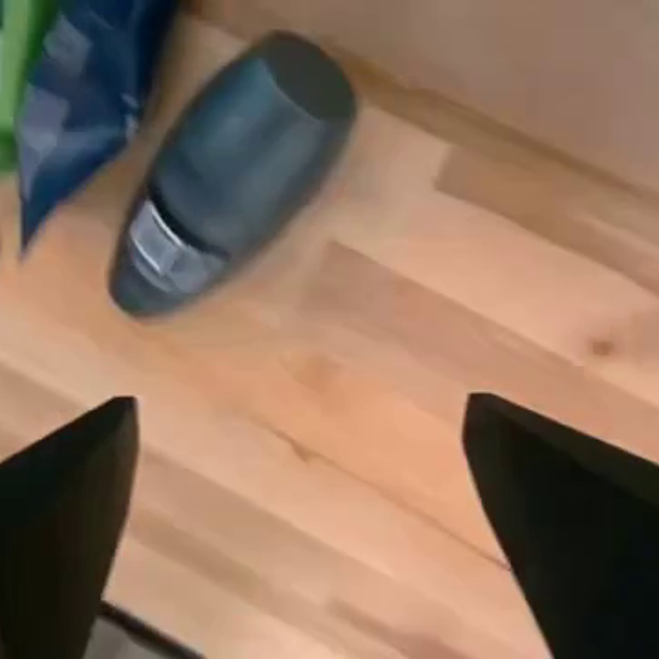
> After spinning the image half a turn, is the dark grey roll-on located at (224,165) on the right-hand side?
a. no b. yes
b
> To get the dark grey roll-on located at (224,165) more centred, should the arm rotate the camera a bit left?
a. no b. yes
b
